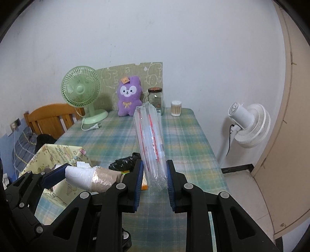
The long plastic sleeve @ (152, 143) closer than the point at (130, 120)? Yes
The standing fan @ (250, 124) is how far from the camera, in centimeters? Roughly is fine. 51cm
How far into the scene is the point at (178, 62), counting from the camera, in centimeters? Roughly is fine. 56cm
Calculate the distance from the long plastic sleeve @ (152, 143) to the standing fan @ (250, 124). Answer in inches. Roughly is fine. 26in
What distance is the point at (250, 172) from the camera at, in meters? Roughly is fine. 0.99m
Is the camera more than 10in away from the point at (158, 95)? Yes
